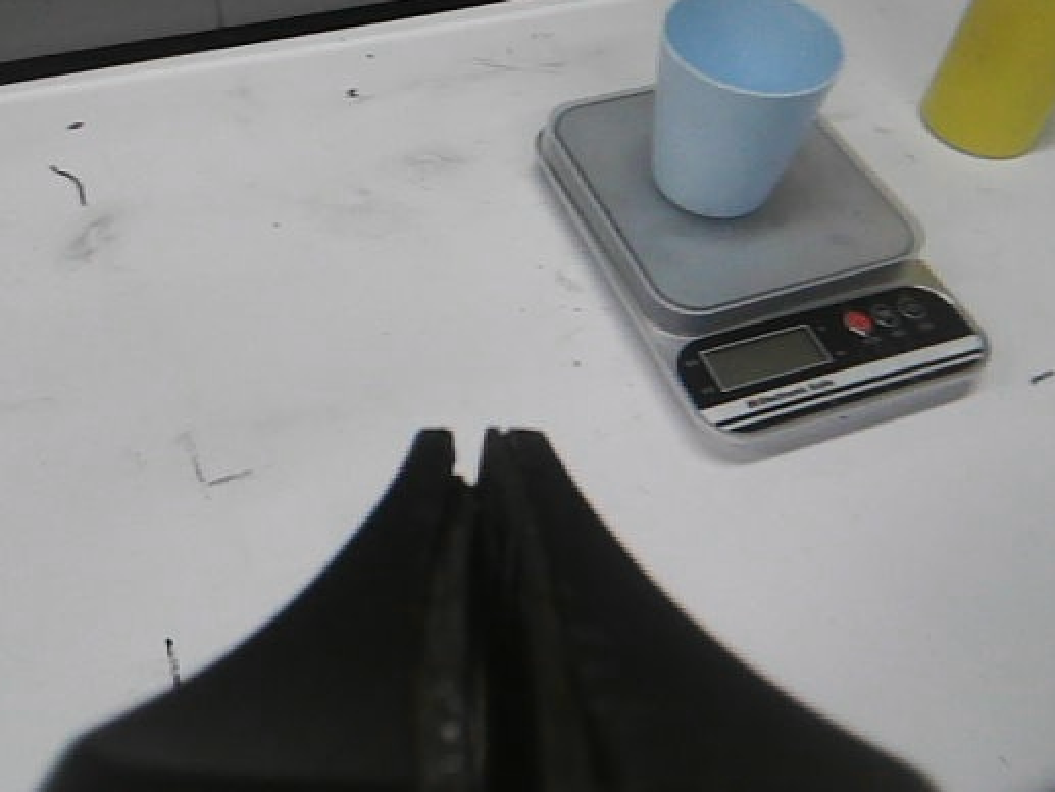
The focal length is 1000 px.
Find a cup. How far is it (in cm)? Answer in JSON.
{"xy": [749, 62], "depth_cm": 45.0}
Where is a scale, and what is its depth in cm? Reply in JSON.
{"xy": [796, 319], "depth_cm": 44.5}
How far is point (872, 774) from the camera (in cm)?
5.8
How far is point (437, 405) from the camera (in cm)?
42.9
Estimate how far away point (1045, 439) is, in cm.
43.8
